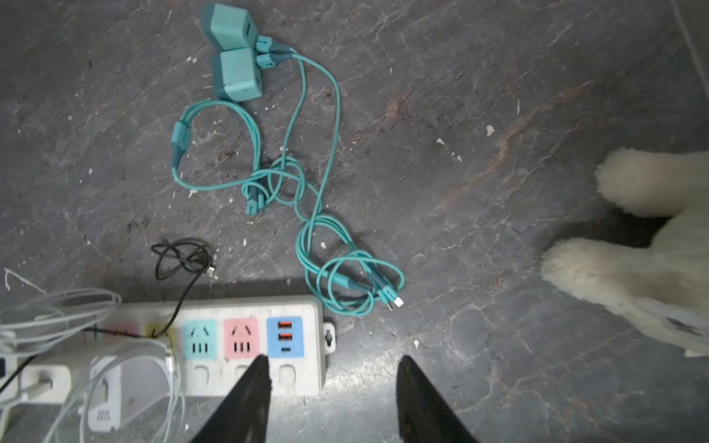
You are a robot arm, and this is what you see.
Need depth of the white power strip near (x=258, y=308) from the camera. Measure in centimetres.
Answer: ~23.4 centimetres
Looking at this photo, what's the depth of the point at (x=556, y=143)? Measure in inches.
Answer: ~10.2 inches
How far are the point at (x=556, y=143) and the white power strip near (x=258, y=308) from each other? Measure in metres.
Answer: ~0.316 metres
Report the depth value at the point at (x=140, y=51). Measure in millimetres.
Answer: ~282 millimetres
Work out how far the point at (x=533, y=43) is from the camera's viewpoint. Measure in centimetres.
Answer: ~26.5 centimetres
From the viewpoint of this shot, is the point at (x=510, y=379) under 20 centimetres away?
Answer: nope
